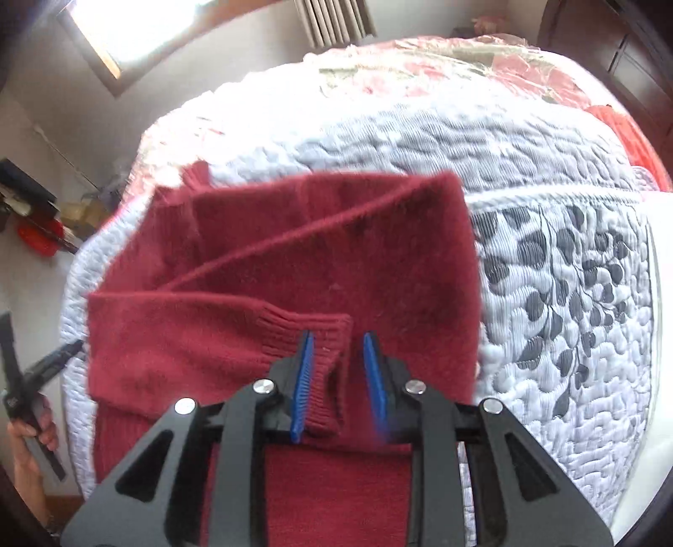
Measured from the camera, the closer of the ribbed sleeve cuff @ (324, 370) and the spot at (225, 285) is the ribbed sleeve cuff @ (324, 370).
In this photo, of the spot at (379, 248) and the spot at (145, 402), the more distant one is the spot at (145, 402).
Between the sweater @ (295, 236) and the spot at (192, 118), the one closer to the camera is the sweater @ (295, 236).
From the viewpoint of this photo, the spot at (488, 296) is 14.8 cm away.
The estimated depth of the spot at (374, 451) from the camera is 14.6 cm.
